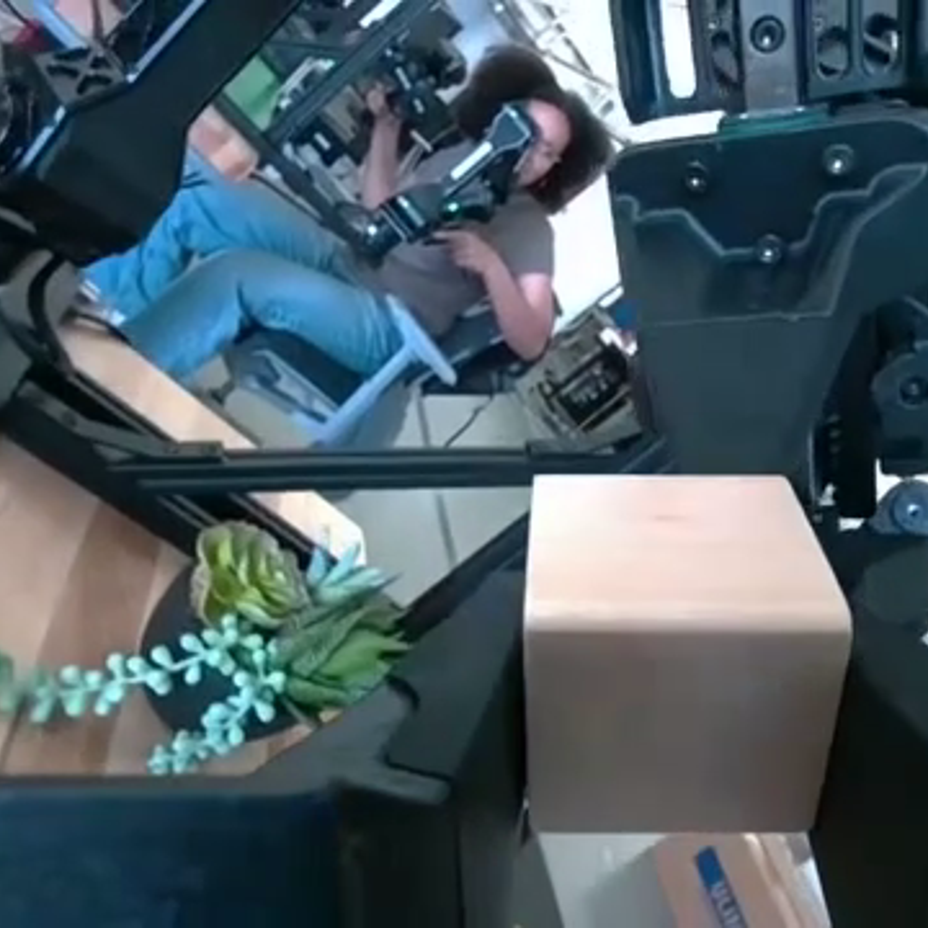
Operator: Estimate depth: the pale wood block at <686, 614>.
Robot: Approximately 3 inches.
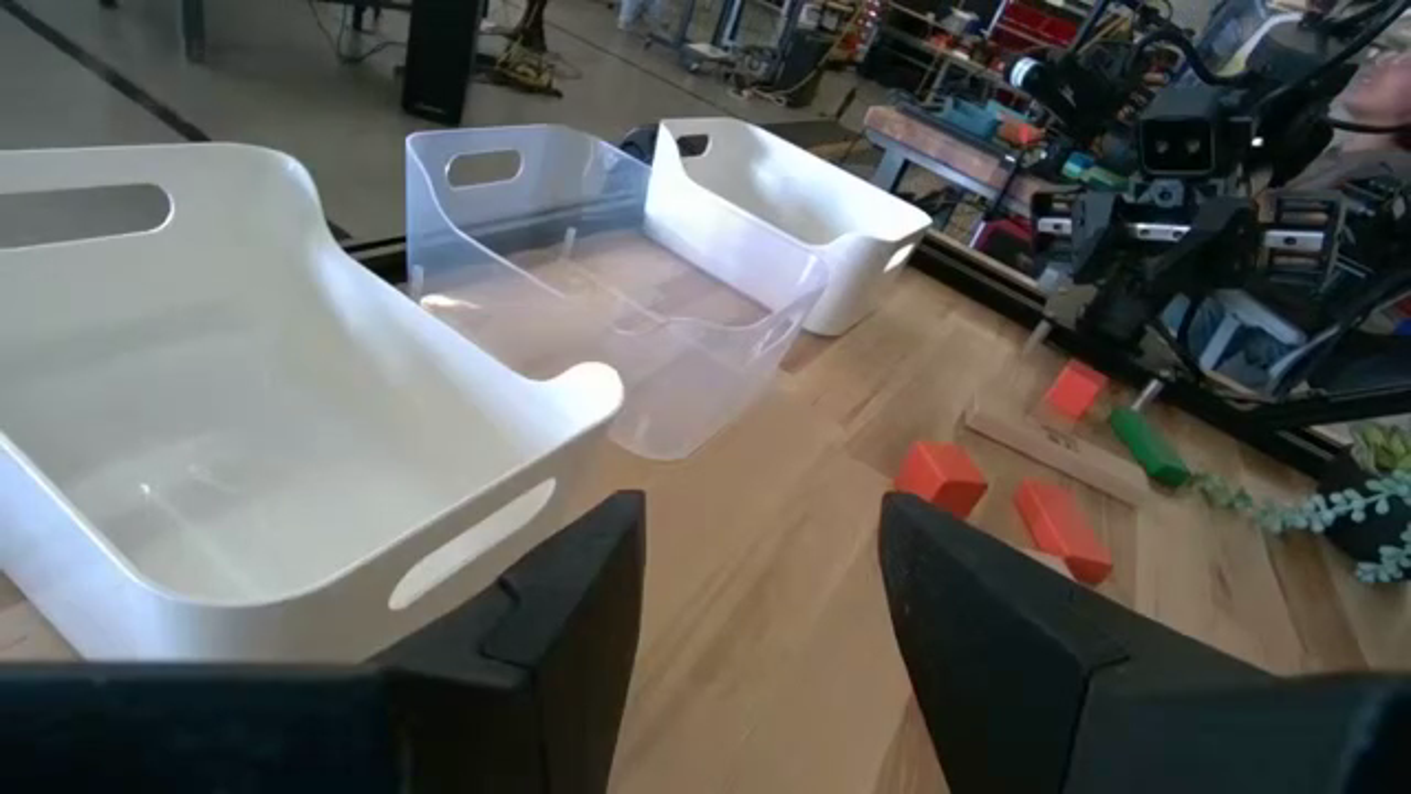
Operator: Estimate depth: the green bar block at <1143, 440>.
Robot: Approximately 20 inches.
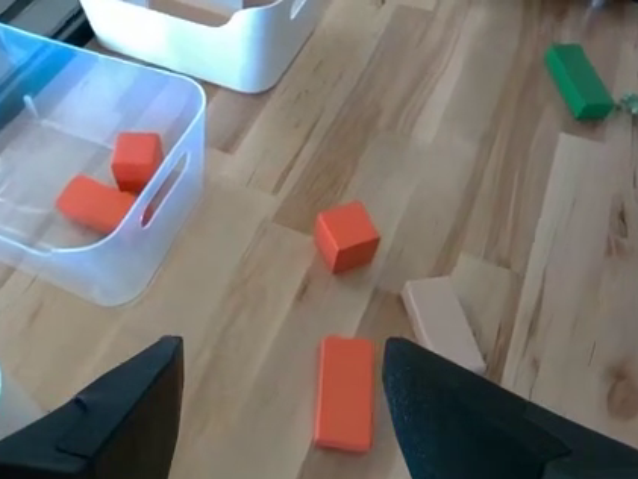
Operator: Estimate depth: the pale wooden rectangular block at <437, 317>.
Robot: Approximately 11 inches.
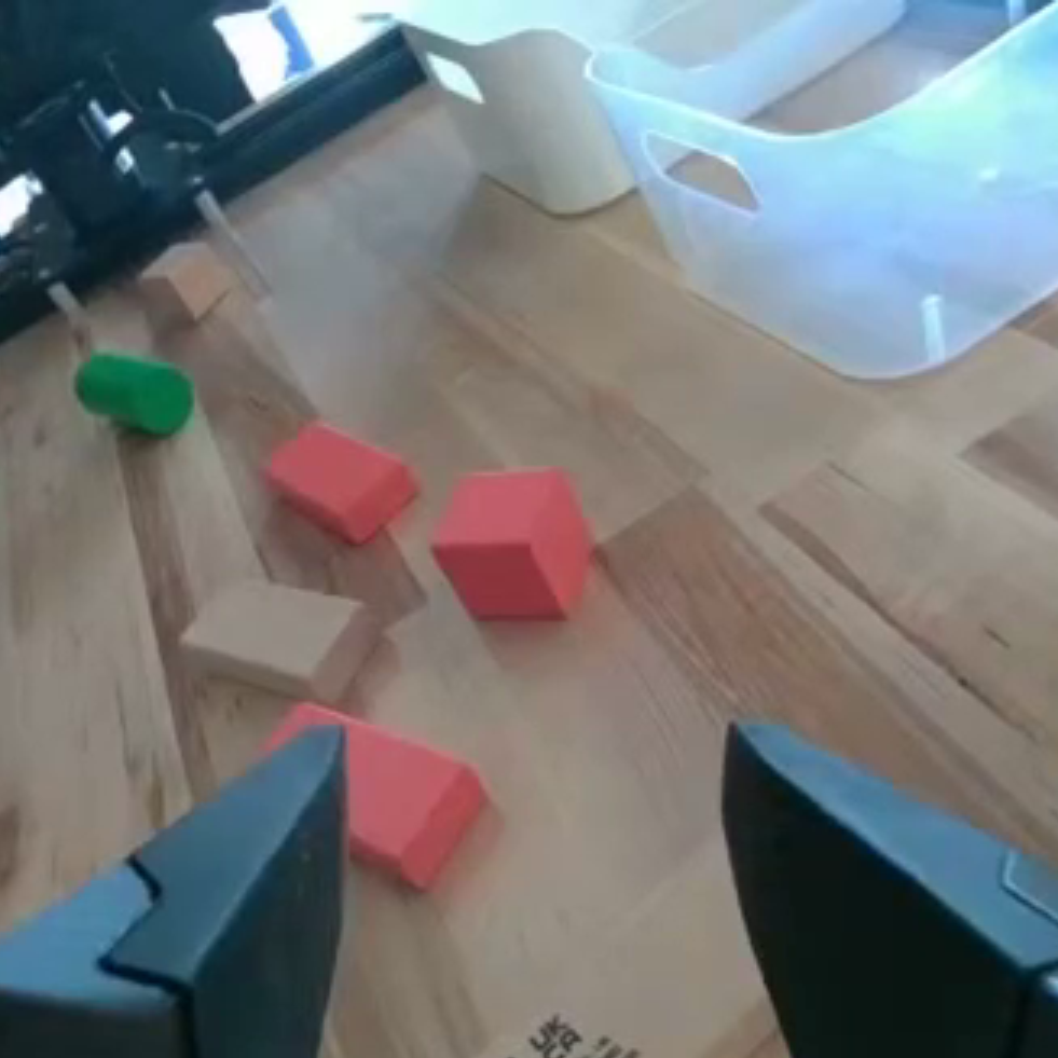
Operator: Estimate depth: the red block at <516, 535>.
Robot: Approximately 11 inches.
